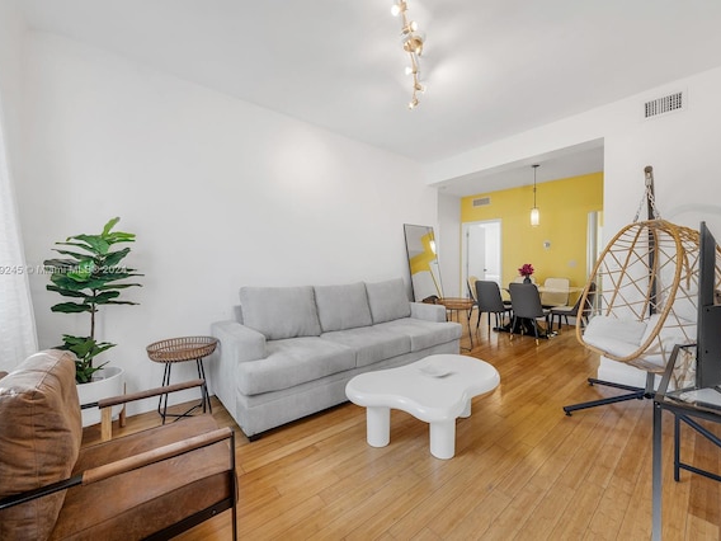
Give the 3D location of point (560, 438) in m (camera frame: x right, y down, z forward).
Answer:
(1.35, 1.13, 1.99)

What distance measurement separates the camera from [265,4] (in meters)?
1.85

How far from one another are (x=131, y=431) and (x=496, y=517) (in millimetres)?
2423

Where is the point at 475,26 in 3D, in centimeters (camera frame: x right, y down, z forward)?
(75, -159, 195)

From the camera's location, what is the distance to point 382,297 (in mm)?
3617

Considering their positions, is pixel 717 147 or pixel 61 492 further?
pixel 717 147

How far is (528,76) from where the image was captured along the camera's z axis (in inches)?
97.7

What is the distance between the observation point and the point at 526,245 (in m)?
5.94

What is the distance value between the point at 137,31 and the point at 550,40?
9.34ft

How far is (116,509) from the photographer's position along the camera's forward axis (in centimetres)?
103

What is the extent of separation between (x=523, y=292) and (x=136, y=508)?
442cm

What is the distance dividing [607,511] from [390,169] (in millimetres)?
3979

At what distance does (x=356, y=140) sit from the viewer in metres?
3.90

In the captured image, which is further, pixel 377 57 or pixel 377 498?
pixel 377 57

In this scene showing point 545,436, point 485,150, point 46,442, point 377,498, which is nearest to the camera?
point 46,442

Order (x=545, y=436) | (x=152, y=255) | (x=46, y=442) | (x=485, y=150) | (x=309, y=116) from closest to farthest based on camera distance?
(x=46, y=442), (x=545, y=436), (x=152, y=255), (x=309, y=116), (x=485, y=150)

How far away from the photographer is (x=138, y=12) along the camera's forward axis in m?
1.96

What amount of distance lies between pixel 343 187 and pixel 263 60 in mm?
1625

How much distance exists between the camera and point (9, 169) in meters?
1.69

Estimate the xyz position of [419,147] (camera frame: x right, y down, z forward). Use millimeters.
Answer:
(823, -1685, 4132)

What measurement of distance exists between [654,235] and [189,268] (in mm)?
4046

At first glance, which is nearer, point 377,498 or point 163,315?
point 377,498

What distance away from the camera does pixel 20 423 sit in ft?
3.00
